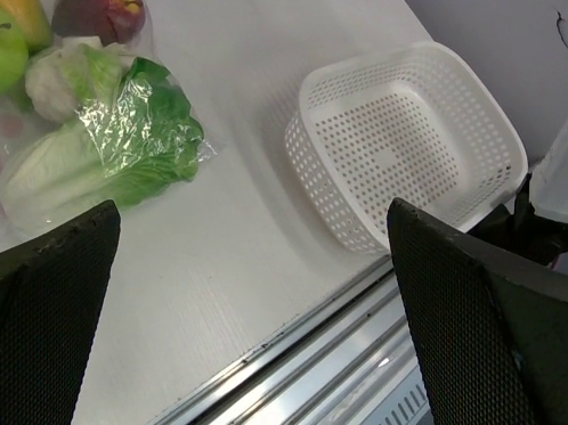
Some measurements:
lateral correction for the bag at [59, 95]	Left.
